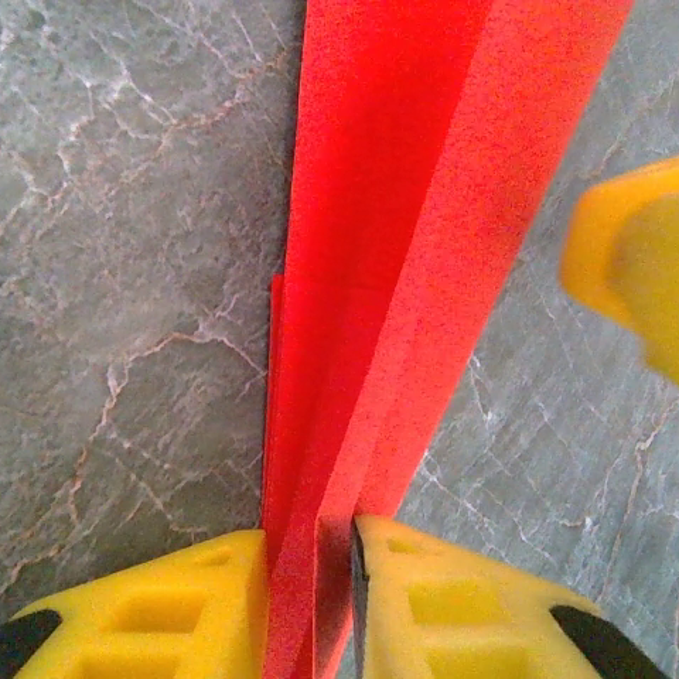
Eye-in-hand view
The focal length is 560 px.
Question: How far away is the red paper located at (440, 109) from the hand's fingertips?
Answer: The gap is 79mm.

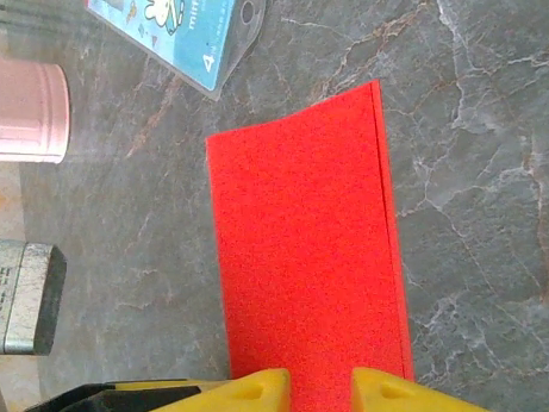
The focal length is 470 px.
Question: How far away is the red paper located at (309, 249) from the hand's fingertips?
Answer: The gap is 89mm.

